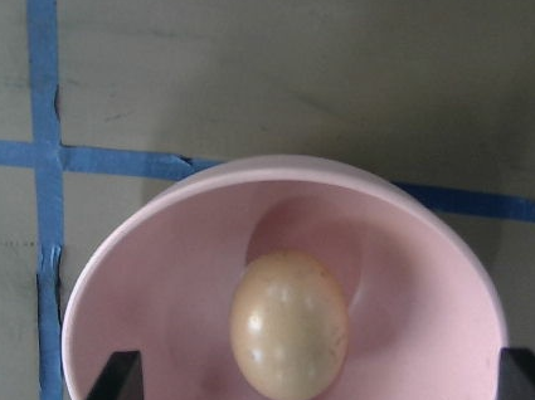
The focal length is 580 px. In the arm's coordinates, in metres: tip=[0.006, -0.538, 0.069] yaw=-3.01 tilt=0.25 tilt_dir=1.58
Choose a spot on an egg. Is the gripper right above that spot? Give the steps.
Egg: at (288, 317)
Where the gripper would land: (311, 288)
Gap right in the image ≈ -0.007 m
Gap up in the image ≈ -0.007 m
Image right, in the arm's axes = (cos(yaw), sin(yaw)) = (cos(-3.01), sin(-3.01)) = (-0.991, -0.131)
Image up, in the arm's axes = (-sin(yaw), cos(yaw)) = (0.131, -0.991)
Move = gap right × image right + gap up × image up = -0.007 × (-0.991, -0.131) + (-0.007) × (0.131, -0.991) = (0.006, 0.008) m
New position = tip + move = (0.006, -0.538) + (0.006, 0.008) = (0.012, -0.530) m
Length of the move = √(0.006² + 0.008²) = 0.010 m
Lined up (within 0.02 m)? 0.010 < 0.02, so yes
